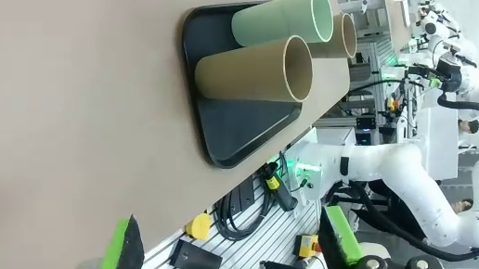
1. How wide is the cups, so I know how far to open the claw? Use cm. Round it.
7 cm
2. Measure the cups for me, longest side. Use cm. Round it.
17 cm
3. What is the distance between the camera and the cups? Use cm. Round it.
42 cm
